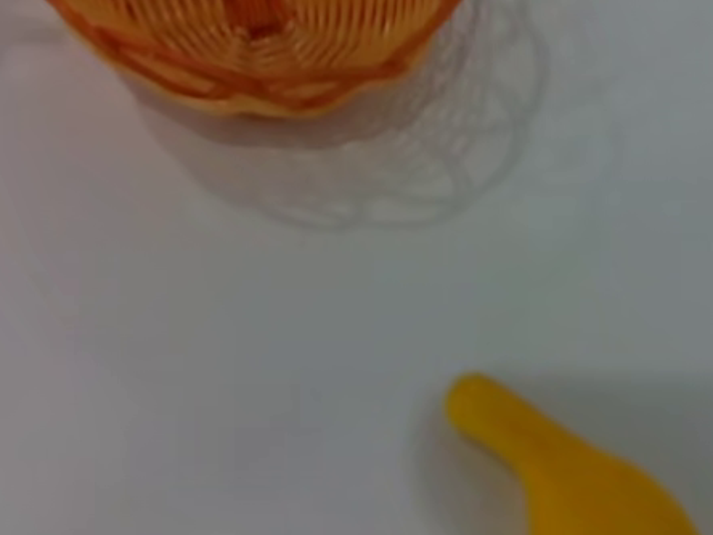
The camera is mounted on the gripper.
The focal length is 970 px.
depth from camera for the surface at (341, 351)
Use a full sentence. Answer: The estimated depth of the surface at (341, 351) from the camera is 9.4 inches.
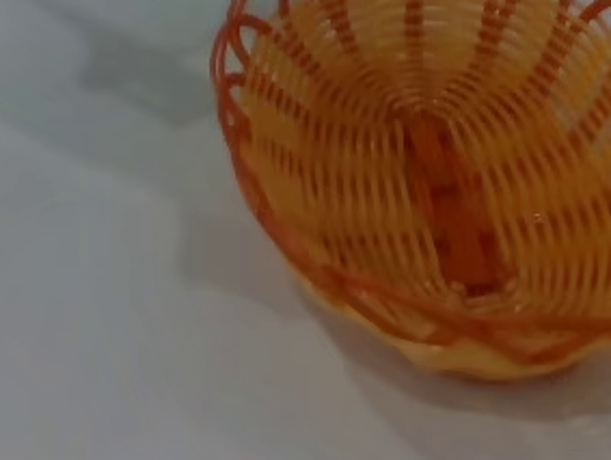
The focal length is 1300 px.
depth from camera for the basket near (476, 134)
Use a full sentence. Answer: The estimated depth of the basket near (476, 134) from the camera is 15.7 inches.
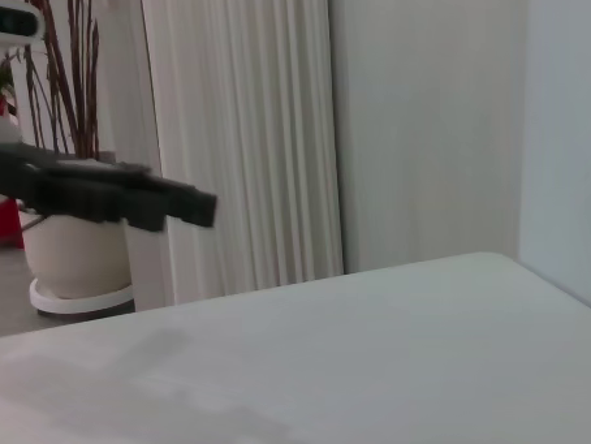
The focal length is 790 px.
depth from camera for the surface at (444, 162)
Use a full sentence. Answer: The estimated depth of the surface at (444, 162) from the camera is 53.3 inches.
